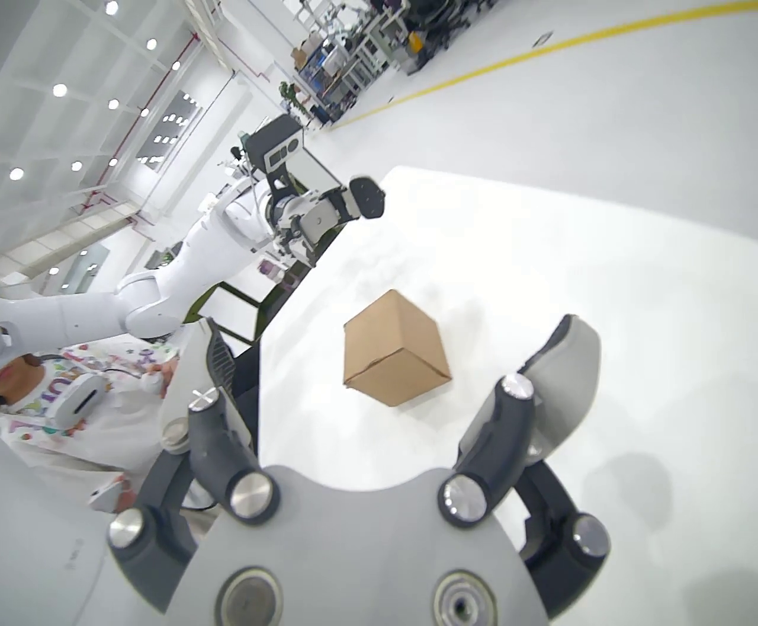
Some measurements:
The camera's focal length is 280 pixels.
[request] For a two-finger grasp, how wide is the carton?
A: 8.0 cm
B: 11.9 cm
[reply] B
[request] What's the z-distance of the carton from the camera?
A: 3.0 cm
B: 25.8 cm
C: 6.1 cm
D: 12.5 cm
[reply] B
